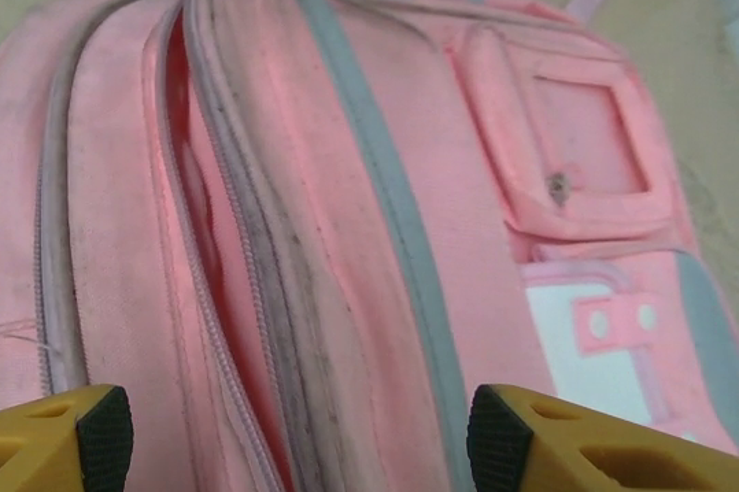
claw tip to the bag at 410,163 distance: 12.6 centimeters
